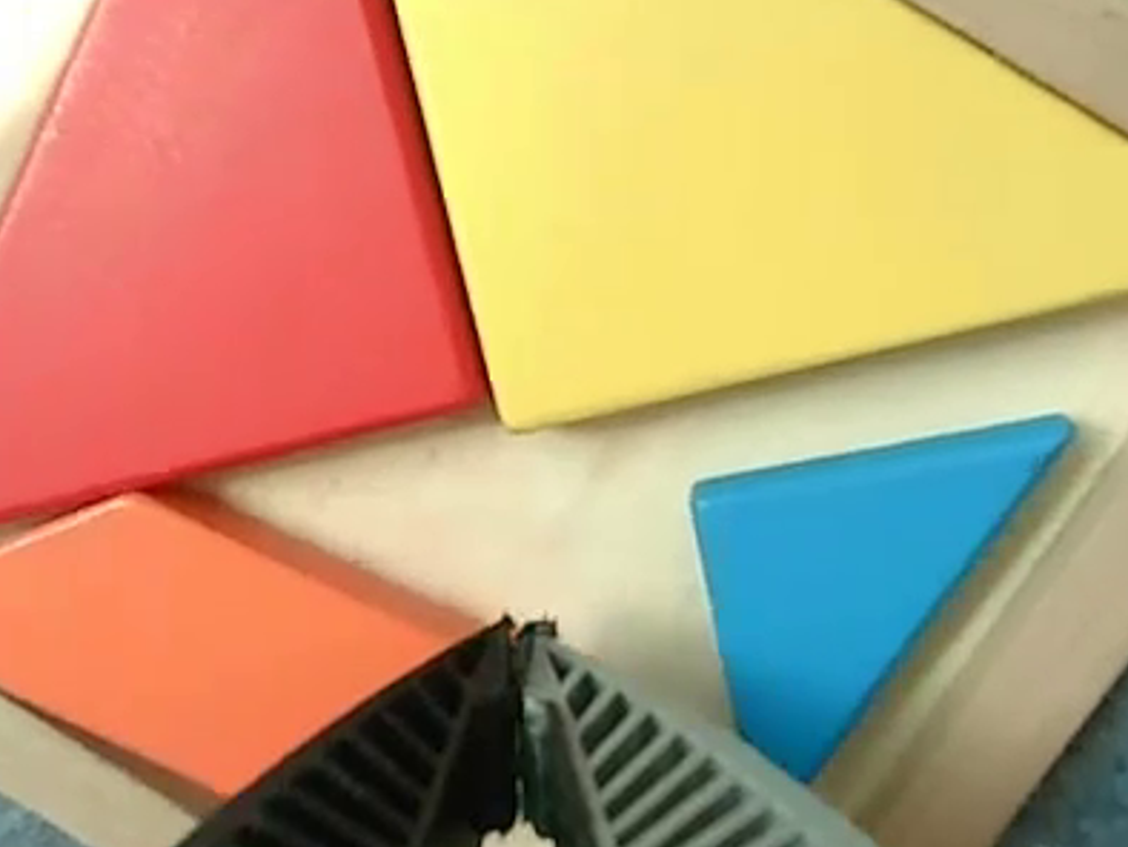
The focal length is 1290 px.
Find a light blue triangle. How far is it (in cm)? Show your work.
Location: (831, 556)
Opposite edges: (760, 469), (940, 606)
Apparent span = √((940 − 760)² + (606 − 469)²) = 226 px
Actual span ≈ 2.0 cm
Depth = focal length × actual span ÷ apparent span = 1290 × 2.0 ÷ 226 = 11.4 cm
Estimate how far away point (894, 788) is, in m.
0.124
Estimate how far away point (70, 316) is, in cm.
12.3
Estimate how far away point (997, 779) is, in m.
0.120
